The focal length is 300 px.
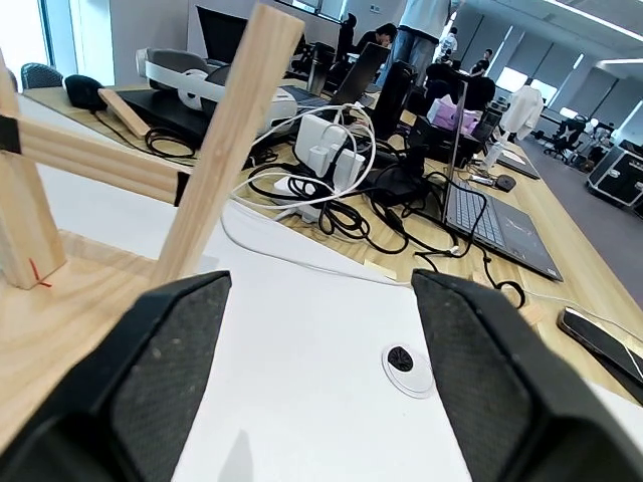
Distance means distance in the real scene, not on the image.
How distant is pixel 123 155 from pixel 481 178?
107.4cm

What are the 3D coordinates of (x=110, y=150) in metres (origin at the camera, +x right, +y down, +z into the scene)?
(-0.128, -0.066, 0.185)

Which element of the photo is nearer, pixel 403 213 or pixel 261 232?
pixel 261 232

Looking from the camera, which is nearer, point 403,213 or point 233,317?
point 233,317

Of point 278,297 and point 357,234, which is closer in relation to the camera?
point 278,297

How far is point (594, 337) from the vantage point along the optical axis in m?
0.456

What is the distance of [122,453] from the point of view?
5.1 cm

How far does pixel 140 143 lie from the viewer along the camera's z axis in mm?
485

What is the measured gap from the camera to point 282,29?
156 millimetres

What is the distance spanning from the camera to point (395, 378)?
292 mm

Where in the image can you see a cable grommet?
[407, 362]

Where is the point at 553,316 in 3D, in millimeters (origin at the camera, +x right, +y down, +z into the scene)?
(368, 93, 484)

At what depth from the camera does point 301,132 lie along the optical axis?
1.787ft

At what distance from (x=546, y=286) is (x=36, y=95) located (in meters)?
0.946

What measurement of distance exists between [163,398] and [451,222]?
0.627 meters

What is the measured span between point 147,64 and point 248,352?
569 mm

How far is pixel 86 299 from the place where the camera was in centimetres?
22.6

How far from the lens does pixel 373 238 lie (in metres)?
0.500
